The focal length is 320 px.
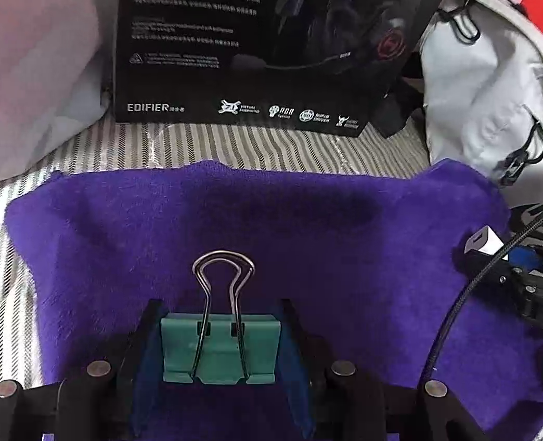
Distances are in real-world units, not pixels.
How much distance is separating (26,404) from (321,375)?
0.08 m

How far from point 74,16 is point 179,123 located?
0.11 m

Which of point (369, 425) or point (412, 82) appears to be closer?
point (369, 425)

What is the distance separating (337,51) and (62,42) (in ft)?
0.56

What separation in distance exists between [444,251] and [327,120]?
142mm

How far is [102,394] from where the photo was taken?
6.0 centimetres

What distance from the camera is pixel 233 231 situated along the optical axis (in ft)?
0.53

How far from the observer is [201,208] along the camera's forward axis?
0.15m

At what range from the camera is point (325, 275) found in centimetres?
17.9

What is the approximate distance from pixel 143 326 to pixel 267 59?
0.574 feet

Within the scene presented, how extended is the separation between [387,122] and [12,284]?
0.34 m

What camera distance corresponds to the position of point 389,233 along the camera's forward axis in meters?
0.21

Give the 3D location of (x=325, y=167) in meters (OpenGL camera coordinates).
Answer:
(0.042, 0.041, -0.244)

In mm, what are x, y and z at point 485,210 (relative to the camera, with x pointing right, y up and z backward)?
(193, 9, -240)

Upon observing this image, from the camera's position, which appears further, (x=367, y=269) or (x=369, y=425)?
(x=367, y=269)

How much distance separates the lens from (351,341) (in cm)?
16.2

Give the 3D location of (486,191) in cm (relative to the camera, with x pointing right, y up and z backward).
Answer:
(19.6, 2.6, -24.0)

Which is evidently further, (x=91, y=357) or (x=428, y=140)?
(x=428, y=140)

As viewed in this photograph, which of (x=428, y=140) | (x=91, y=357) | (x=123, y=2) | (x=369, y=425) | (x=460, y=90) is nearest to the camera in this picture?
(x=369, y=425)

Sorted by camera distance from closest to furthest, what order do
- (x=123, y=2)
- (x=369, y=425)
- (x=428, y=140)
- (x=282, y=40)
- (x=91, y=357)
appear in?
(x=369, y=425) → (x=91, y=357) → (x=123, y=2) → (x=282, y=40) → (x=428, y=140)

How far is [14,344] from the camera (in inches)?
4.17

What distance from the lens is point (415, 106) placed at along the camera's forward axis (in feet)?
1.03

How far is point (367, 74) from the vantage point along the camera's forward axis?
218mm
